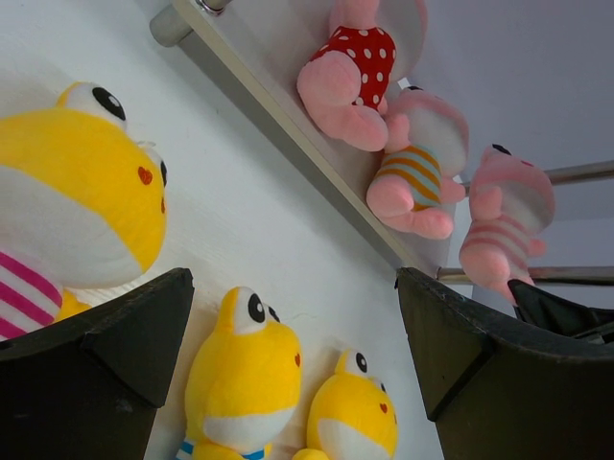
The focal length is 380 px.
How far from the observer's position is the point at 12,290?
17.4 centimetres

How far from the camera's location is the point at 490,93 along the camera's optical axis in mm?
654

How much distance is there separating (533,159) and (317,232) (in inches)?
21.87

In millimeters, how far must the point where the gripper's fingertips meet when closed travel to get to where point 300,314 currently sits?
278

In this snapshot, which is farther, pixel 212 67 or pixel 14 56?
pixel 212 67

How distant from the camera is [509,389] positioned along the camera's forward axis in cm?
6.9

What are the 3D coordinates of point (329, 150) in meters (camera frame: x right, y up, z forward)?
(0.020, 0.083, 0.370)

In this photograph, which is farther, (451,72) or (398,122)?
(451,72)

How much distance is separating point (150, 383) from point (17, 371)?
55mm

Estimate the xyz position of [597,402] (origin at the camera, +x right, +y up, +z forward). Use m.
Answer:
(0.040, -0.023, 0.052)

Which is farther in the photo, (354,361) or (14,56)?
(354,361)

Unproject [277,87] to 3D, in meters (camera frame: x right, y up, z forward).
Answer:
(-0.027, 0.126, 0.320)

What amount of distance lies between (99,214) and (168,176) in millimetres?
121

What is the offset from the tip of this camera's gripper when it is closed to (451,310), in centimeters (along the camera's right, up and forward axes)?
(4.3, -0.3, -5.2)

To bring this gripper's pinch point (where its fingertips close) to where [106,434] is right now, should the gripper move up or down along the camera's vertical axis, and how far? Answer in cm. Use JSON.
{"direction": "down", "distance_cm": 3.1}

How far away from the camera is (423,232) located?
0.389 metres

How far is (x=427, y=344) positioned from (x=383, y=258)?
451mm

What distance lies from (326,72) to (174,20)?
12.5 centimetres

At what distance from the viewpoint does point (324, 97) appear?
30.4 centimetres

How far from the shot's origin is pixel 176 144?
12.37 inches

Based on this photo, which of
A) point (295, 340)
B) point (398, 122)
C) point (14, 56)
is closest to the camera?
point (14, 56)

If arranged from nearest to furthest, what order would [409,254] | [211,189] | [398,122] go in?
[211,189] < [398,122] < [409,254]

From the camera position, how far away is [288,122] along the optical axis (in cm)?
33.2

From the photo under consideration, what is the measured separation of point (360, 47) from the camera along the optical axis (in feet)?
1.004

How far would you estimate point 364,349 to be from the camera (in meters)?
0.507

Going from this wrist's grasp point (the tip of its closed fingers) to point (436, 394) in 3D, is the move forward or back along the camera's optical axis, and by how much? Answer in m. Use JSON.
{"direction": "back", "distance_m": 0.040}

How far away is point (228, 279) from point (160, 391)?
0.752 ft
